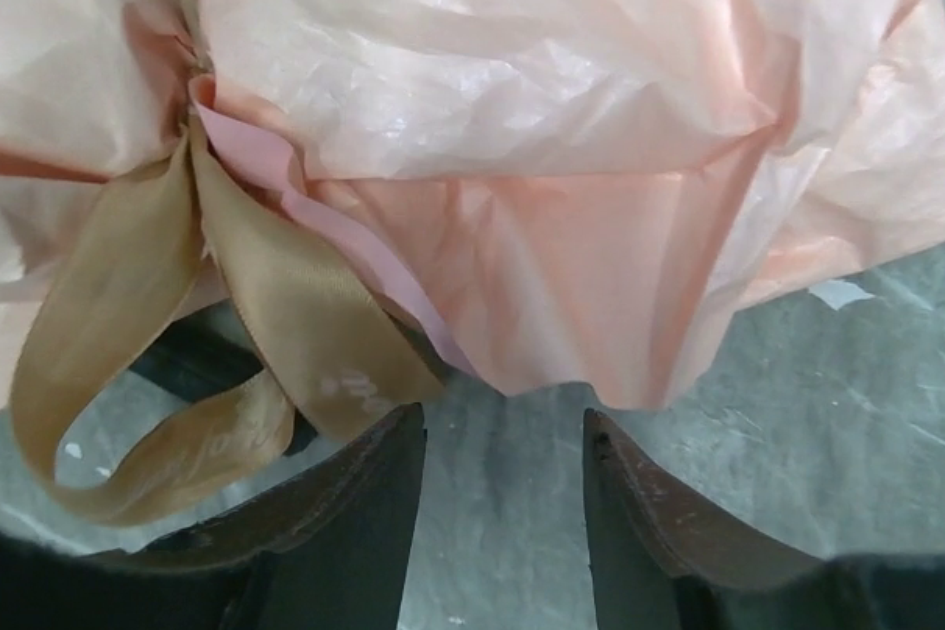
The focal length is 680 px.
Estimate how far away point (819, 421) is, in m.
0.21
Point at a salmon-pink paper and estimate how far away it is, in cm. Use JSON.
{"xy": [616, 145], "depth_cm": 15.2}
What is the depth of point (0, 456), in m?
0.19
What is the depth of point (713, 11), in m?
0.15
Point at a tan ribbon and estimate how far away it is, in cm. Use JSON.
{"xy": [345, 370], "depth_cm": 14.3}
